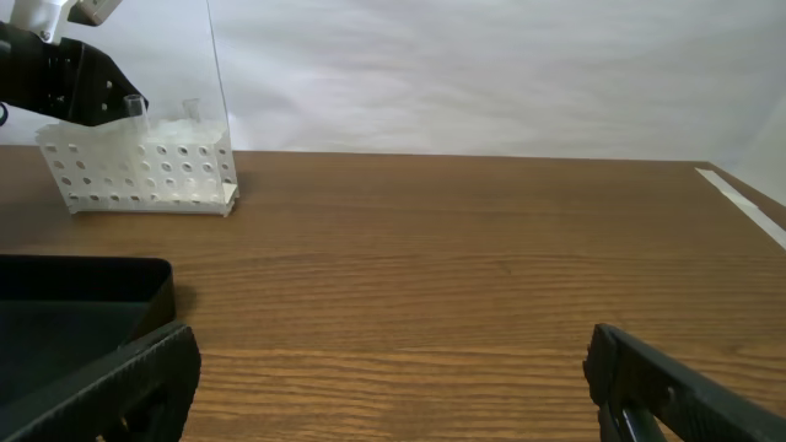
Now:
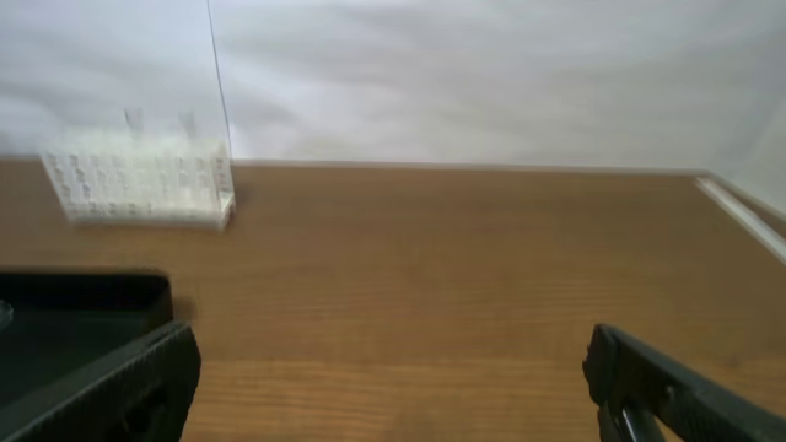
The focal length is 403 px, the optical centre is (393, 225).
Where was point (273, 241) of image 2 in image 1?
[274, 231]
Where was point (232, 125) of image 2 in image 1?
[232, 115]
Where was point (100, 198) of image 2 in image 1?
[101, 189]
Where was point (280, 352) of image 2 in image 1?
[281, 341]
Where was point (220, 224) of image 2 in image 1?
[224, 214]
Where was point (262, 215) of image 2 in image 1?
[263, 205]
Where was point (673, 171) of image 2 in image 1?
[676, 162]
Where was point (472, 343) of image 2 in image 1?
[471, 332]
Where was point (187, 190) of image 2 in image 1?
[190, 181]
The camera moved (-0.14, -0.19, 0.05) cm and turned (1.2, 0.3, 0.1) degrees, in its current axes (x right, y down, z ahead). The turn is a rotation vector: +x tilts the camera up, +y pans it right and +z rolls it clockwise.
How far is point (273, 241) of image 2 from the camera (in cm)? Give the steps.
Same point in image 1: (274, 231)
Lens distortion: small
Corrected for the turn = (274, 231) rotated by (-1.2, -0.3, -0.1) degrees = (272, 240)
Disparity in x = 272 - 273 = -1 px, too small to triangulate
Estimated depth ≈ 44.3 cm
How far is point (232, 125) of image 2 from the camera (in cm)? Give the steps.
Same point in image 1: (232, 115)
Lens distortion: small
Corrected for the turn = (232, 115) rotated by (-1.2, -0.3, -0.1) degrees = (230, 124)
Disparity in x = 230 - 232 = -2 px, too small to triangulate
Estimated depth ≈ 59.0 cm
